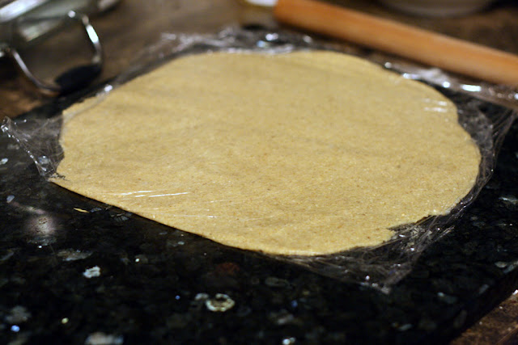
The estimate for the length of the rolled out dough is 11.9 inches.
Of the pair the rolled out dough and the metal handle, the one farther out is the metal handle.
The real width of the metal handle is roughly 2.7 inches.
